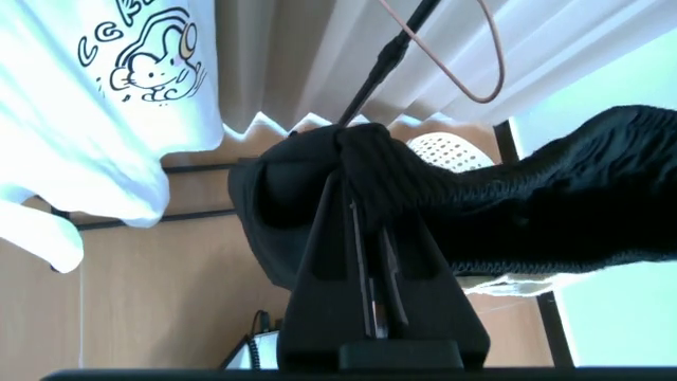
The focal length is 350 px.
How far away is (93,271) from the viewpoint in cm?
103.9

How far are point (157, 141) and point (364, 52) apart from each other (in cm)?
58.5

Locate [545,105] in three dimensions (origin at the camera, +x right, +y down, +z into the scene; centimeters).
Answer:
(84.2, -35.6, 139.5)

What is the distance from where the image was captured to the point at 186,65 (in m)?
0.55

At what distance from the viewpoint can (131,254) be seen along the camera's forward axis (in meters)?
1.08

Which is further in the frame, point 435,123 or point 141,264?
point 435,123

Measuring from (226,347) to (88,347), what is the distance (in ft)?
1.27

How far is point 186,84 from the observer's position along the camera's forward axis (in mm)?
577

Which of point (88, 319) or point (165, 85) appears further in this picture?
point (88, 319)

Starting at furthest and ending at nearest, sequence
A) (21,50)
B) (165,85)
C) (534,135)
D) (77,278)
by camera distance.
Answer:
(534,135) > (77,278) > (165,85) > (21,50)

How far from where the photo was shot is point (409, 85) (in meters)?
1.17

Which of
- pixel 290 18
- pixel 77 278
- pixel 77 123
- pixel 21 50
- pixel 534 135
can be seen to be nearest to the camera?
pixel 21 50

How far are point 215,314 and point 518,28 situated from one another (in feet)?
4.01

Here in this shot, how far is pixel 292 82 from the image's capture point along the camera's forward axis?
1.05 meters

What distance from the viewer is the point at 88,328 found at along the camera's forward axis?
99.5cm

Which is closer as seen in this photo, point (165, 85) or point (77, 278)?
point (165, 85)

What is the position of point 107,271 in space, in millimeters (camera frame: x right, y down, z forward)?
(-710, 242, 1049)

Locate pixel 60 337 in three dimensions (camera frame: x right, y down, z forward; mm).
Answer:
(-791, 411, 971)

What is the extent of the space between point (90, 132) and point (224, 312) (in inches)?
34.02

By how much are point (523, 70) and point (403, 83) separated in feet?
1.30

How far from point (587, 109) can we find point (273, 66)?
3.678 feet

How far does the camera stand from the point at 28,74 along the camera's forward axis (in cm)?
28.9

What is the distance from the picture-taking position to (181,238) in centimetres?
114.3
